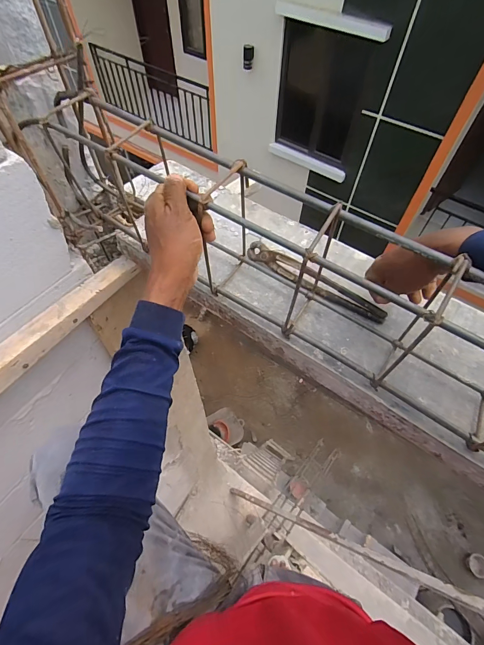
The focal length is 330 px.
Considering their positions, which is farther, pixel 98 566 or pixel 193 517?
pixel 193 517

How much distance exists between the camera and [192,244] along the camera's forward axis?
35.8 cm

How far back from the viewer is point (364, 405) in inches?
18.90

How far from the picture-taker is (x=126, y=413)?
1.077 feet

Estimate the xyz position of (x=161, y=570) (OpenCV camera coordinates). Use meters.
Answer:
(-0.109, 0.335, 0.452)

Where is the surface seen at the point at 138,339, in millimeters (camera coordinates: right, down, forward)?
(-104, 17, 336)

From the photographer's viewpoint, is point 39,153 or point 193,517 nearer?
point 39,153

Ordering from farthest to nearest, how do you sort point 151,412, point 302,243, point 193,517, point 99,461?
point 193,517 → point 302,243 → point 151,412 → point 99,461

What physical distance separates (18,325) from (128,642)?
1.538 ft

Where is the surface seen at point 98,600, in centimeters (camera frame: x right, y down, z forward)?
(-10.6, 20.5, 24.7)

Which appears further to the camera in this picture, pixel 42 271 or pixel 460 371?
pixel 42 271

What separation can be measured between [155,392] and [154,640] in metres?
0.334

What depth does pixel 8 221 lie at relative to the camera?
1.490 feet

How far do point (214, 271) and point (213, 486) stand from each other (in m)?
2.300

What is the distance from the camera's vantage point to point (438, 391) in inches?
18.11

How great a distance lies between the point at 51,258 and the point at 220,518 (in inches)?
93.30

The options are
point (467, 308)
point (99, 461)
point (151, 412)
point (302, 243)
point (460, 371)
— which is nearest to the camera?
point (99, 461)

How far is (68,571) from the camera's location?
0.841 feet

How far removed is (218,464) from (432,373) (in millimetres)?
2288

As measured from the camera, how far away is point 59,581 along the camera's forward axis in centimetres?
25.0

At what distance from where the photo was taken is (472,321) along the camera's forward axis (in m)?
0.522

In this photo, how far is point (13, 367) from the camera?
0.542 metres

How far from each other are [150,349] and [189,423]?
53.42 inches
